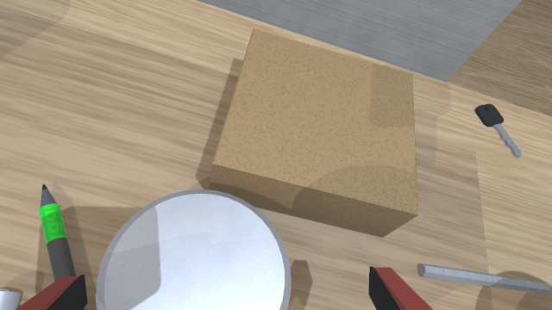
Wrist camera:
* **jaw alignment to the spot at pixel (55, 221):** left 9.1 centimeters and up 1.0 centimeters
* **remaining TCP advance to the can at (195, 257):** 2.2 centimeters
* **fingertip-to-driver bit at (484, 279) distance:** 16.4 centimeters
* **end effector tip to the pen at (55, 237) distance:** 9.8 centimeters
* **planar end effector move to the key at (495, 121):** right 20.3 centimeters and up 5.0 centimeters
